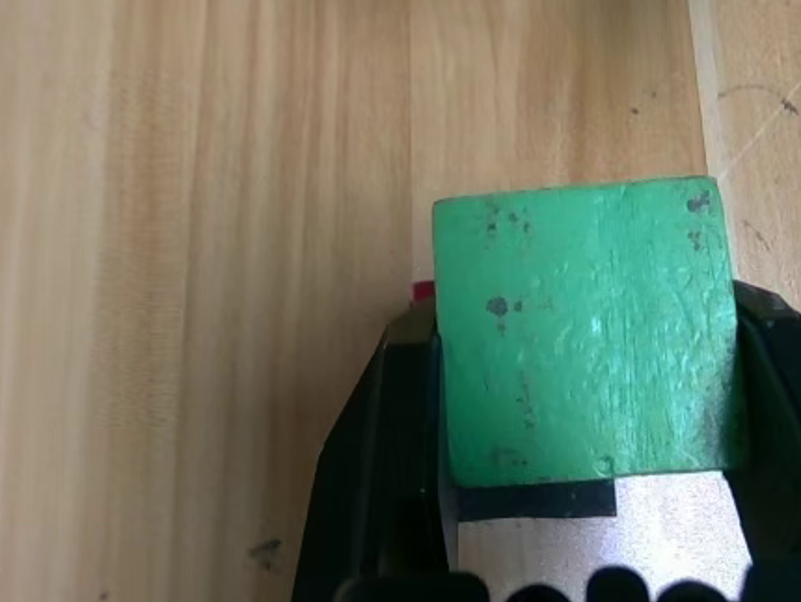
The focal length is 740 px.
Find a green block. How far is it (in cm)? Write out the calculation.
Position in the image: (587, 302)
Edges: (443, 345), (735, 320)
Size in pixels = sqrt((735 - 443)**2 + (345 - 320)**2) = 293 px
Physical size ~ 4.0 cm
Distance from the camera = focal length * physical size / size in pixels = 740 * 4.0 / 293 = 10.1 cm
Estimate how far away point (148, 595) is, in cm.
17.1
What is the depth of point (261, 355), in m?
0.18
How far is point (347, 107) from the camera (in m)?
0.20
